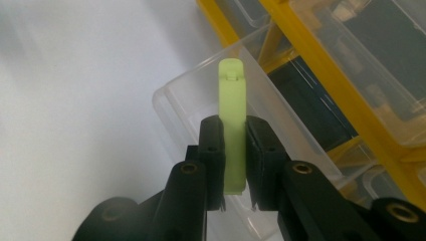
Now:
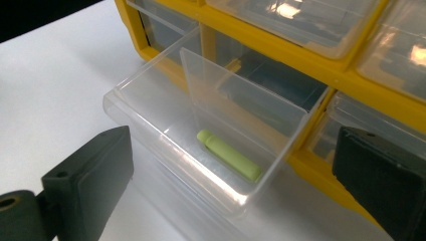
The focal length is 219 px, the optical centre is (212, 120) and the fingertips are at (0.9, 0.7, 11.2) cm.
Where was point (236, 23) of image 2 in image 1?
[310, 45]
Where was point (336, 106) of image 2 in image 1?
[373, 181]
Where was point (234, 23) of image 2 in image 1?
[308, 44]
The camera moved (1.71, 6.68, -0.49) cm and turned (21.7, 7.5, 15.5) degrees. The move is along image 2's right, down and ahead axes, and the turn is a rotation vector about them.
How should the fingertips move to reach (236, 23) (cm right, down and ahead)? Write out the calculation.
In image 1: (310, 45)
Lens distortion: small
Corrected for the turn = (310, 45) rotated by (-21.7, -7.5, -15.5) degrees = (262, 114)
Parallax in y = 114 - 23 = 91 px
Pixels from centre = 114 - 120 = -6 px
Depth = (focal length * move down - pixels from centre * move ahead) / parallax = (219 * 6.68 - (-6) * (-0.49)) / 91 = (1462.92 - 2.94) / 91 = 1459.98 / 91 = 16.0 cm
Right of the camera = (x - centre x) * depth / focal length = (236 - 212) * 16.0 / 219 = 1.8 cm
Down from the camera = (y - centre y) * depth / focal length = (23 - 120) * 16.0 / 219 = -7.1 cm
Offset = (right, down, depth) - fingertips = (1.8, -7.1, 16.0) - (0.9, 0.7, 11.2) = (0.9, -7.8, 4.8) cm
Between the fingers? no
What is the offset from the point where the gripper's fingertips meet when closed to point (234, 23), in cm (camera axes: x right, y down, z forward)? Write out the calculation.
In image 1: (308, 44)
Lens distortion: small
Corrected for the turn = (308, 44) rotated by (-21.7, -7.5, -15.5) degrees = (260, 114)
Parallax in y = 114 - 23 = 91 px
Pixels from centre = 114 - 120 = -6 px
Depth = (focal length * move down - pixels from centre * move ahead) / parallax = (219 * 6.68 - (-6) * (-0.49)) / 91 = (1462.92 - 2.94) / 91 = 1459.98 / 91 = 16.0 cm
Right of the camera = (x - centre x) * depth / focal length = (234 - 212) * 16.0 / 219 = 1.6 cm
Down from the camera = (y - centre y) * depth / focal length = (23 - 120) * 16.0 / 219 = -7.1 cm
Offset = (right, down, depth) - fingertips = (1.6, -7.1, 16.0) - (0.9, 0.7, 11.2) = (0.7, -7.8, 4.8) cm
Between the fingers? no
